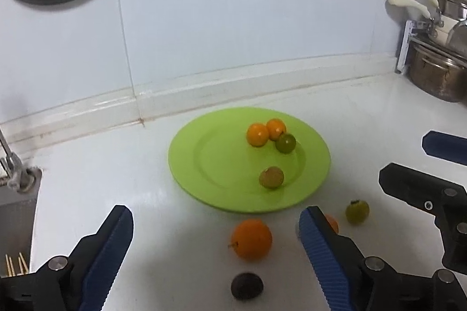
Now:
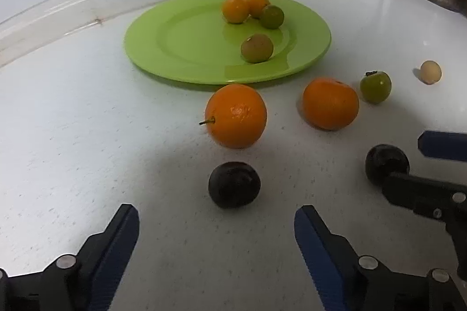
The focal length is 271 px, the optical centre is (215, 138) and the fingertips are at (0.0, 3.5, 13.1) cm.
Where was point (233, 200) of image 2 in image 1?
[244, 295]
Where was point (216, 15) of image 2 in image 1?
[241, 134]
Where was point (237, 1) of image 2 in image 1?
[258, 127]
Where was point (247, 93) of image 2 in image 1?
[260, 227]
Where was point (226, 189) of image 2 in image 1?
[240, 289]
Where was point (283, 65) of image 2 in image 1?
[291, 194]
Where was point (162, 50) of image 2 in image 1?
[198, 171]
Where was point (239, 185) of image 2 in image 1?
[250, 286]
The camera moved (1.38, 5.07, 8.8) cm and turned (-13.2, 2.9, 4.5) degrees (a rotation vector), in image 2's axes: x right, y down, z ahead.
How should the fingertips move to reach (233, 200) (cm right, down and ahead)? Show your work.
Same point in image 1: (244, 295)
Lens distortion: too large to triangulate
Estimated depth: about 13.8 cm
Right of the camera = (x - centre x) * depth / focal length = (233 - 215) * 13.8 / 271 = 0.9 cm
Down from the camera = (y - centre y) * depth / focal length = (200 - 138) * 13.8 / 271 = 3.2 cm
Offset = (right, down, depth) - fingertips = (0.9, 3.2, 13.8) - (0.0, 3.5, 13.1) = (0.9, -0.3, 0.7) cm
Between the fingers? maybe
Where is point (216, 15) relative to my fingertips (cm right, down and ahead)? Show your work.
Same point in image 1: (241, 134)
Lens distortion: too large to triangulate
Estimated depth: about 31.2 cm
Right of the camera: about 0.1 cm
Down from the camera: about -15.3 cm
Offset = (right, down, depth) - fingertips = (0.1, -15.3, 31.2) - (0.0, 3.5, 13.1) = (0.1, -18.8, 18.1) cm
Between the fingers? no
